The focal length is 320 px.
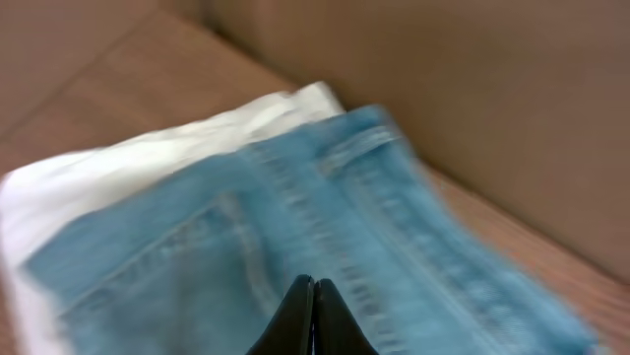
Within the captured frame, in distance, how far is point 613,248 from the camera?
25.1 cm

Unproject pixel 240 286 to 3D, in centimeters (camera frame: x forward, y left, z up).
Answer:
(18.3, 4.3, -6.2)

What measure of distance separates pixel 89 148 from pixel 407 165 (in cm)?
27.2

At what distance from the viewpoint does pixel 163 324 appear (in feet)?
0.566

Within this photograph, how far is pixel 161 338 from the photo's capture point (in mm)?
171

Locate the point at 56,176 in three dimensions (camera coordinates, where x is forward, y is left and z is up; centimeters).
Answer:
(22.3, 18.3, 0.2)

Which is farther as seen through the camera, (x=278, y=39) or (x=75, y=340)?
(x=278, y=39)

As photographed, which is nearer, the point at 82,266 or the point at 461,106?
the point at 82,266

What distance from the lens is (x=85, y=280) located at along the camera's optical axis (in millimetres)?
169

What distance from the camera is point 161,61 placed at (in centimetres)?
32.0

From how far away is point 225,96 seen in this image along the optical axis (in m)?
0.315

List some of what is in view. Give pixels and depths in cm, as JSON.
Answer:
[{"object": "folded jeans", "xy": [294, 227], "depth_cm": 19.7}]

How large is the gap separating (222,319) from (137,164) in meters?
0.139

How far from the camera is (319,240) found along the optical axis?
197 millimetres

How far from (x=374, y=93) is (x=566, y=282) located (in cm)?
24.2

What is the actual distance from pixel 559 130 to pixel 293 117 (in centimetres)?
19.2

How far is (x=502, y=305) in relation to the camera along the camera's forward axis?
0.181 meters

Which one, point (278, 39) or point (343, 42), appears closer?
point (343, 42)
